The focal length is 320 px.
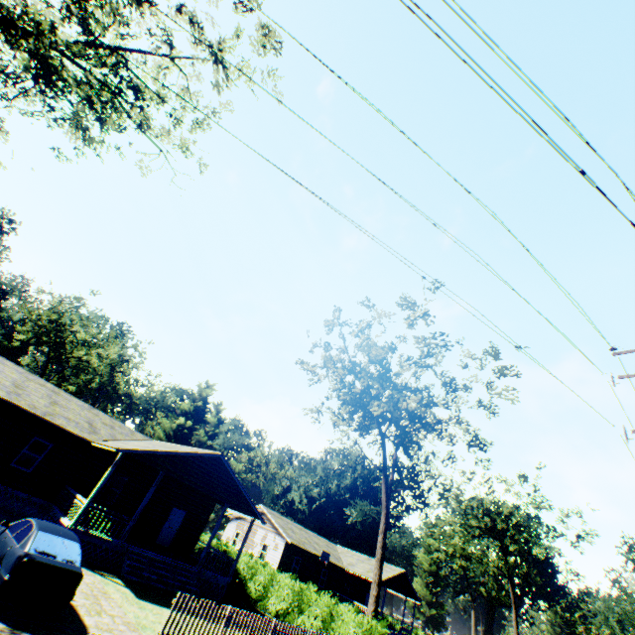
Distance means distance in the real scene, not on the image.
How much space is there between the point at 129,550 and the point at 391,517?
51.6m

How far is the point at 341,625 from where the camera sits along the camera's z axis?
59.9 ft

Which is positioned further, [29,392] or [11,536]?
[29,392]

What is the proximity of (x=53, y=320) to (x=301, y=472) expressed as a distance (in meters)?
52.0

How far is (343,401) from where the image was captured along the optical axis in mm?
28344

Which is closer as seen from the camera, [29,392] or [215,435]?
[29,392]

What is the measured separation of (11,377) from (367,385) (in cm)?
2343

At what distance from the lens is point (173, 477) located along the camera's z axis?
1875 cm

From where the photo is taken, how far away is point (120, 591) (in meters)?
12.9

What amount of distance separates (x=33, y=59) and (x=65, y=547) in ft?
60.0

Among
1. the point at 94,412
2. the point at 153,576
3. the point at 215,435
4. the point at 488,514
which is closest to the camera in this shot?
the point at 153,576

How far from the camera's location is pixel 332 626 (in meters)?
18.2

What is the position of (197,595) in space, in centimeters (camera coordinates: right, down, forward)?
(-635, 1479, 1688)

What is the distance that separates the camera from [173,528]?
22234 millimetres

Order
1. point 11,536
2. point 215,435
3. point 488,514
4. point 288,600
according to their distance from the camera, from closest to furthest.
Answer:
1. point 11,536
2. point 288,600
3. point 488,514
4. point 215,435

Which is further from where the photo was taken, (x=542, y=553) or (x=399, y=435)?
(x=542, y=553)

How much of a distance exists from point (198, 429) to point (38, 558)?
60154 mm

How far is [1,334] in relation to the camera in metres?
69.9

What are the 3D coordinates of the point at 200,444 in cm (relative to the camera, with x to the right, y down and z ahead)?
(-2444, 2652, 6656)

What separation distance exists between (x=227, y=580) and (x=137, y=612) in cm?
934

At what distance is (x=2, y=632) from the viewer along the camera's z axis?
275 inches

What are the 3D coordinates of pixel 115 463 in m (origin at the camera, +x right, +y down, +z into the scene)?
(-10.31, 7.48, 16.22)

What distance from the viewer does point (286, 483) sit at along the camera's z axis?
201 ft
